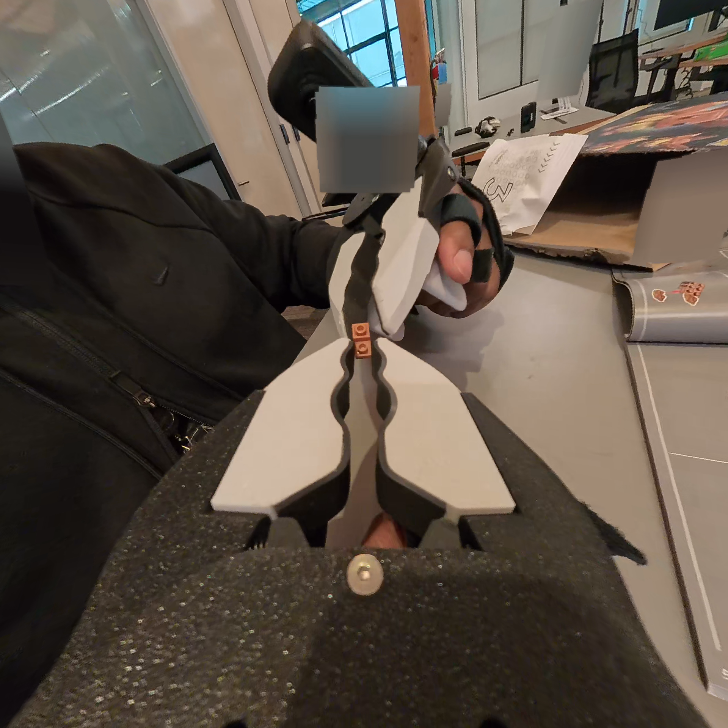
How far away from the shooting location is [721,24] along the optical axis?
12.078 feet

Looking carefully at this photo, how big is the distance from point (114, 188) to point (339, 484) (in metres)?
0.375

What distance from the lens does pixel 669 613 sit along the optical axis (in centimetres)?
11.7

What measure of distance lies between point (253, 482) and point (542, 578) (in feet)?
0.192

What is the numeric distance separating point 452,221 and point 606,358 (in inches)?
6.15

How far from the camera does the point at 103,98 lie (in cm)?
202.9

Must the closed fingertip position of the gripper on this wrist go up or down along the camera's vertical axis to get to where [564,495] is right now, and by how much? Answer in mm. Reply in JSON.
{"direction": "down", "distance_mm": 38}

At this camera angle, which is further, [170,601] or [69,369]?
[69,369]

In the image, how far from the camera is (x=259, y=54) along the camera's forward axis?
2.552 metres

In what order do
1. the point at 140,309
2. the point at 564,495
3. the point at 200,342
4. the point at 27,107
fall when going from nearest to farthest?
the point at 564,495
the point at 140,309
the point at 200,342
the point at 27,107

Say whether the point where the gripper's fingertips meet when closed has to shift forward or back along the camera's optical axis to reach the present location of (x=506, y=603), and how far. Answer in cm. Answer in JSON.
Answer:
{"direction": "back", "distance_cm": 9.7}

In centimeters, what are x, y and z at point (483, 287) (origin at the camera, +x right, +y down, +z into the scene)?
(8.2, -5.2, 20.9)

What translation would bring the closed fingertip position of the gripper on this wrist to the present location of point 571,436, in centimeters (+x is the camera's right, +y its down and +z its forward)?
(12.3, 5.3, 3.7)

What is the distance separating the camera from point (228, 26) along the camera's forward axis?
2368 mm

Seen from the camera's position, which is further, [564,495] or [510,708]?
[564,495]

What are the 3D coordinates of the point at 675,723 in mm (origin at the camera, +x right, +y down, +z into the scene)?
(40, 46, 40)

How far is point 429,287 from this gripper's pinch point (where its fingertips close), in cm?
4.4

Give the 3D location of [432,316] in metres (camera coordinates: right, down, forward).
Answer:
(0.073, -0.051, 0.325)

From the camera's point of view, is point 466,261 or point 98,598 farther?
point 466,261

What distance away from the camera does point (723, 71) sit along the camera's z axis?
2.284 metres

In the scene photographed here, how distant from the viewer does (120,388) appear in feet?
0.733

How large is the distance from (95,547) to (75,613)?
34 millimetres

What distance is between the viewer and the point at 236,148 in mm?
2425

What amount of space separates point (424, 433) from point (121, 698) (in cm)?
6.7

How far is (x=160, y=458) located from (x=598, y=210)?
56.8 cm

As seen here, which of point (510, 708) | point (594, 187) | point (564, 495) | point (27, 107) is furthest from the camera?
point (27, 107)

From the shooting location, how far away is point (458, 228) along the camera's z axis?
0.528 feet
